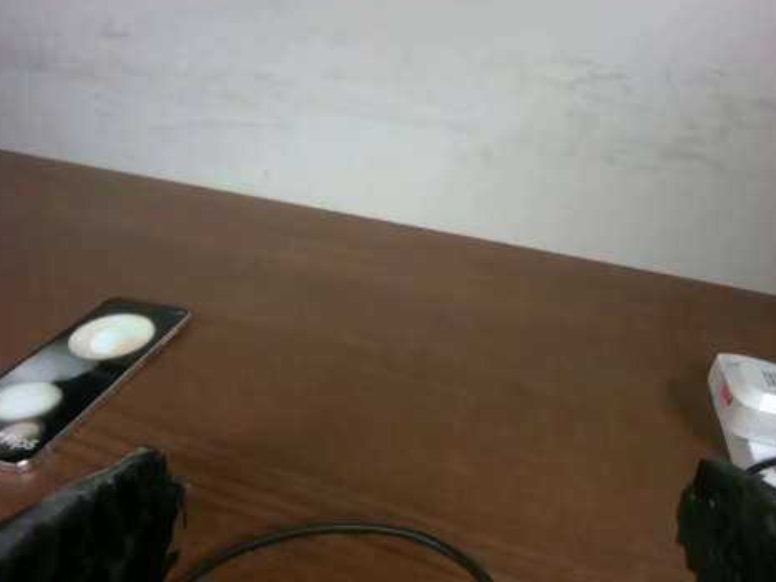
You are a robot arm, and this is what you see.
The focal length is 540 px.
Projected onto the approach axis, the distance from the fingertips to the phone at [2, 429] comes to 6.7 in.
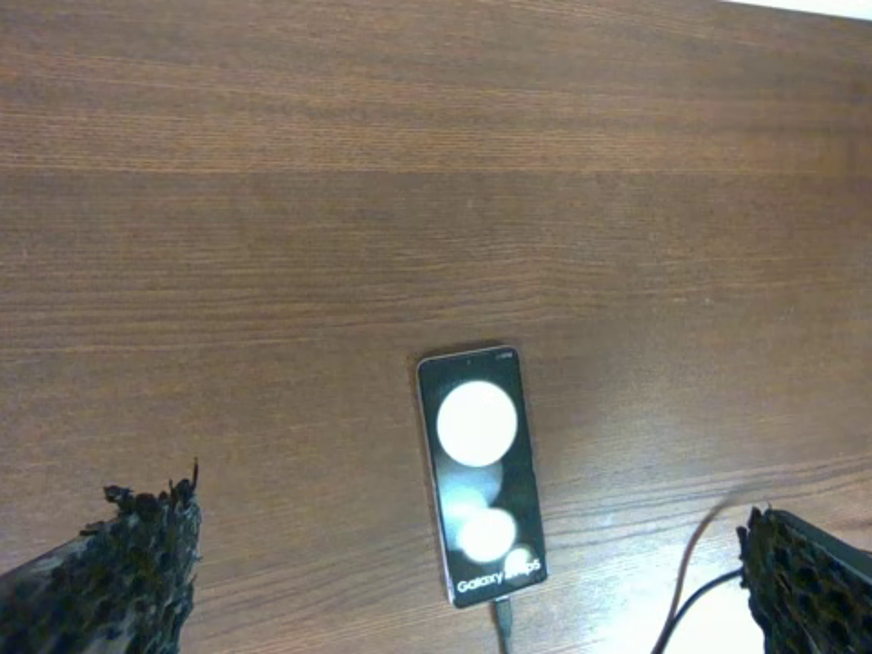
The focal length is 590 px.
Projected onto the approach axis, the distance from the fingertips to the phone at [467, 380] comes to 10.4 in.
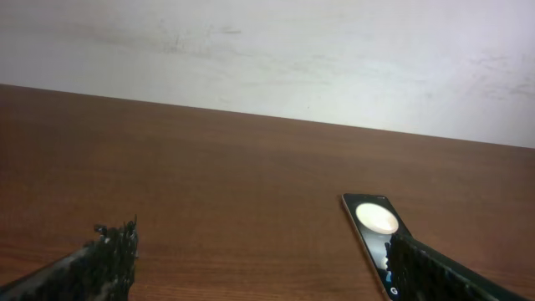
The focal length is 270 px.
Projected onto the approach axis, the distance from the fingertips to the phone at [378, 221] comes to 8.3 in.
